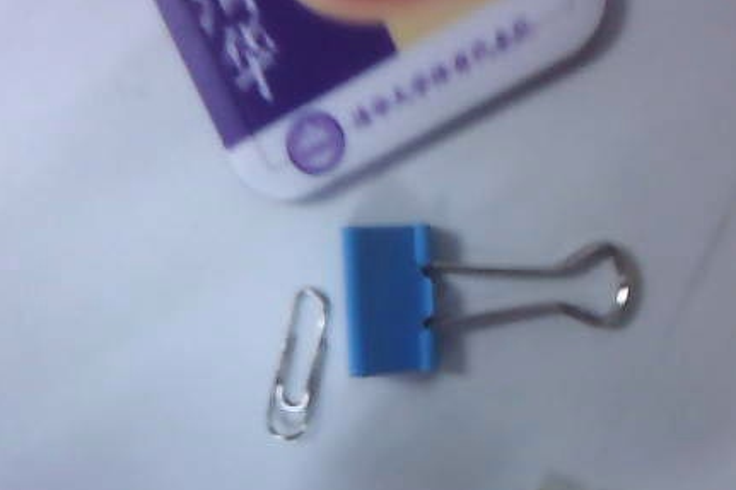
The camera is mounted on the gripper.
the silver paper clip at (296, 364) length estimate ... 0.03 m
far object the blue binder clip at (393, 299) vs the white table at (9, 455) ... the white table
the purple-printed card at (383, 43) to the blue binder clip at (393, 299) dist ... 0.04 m
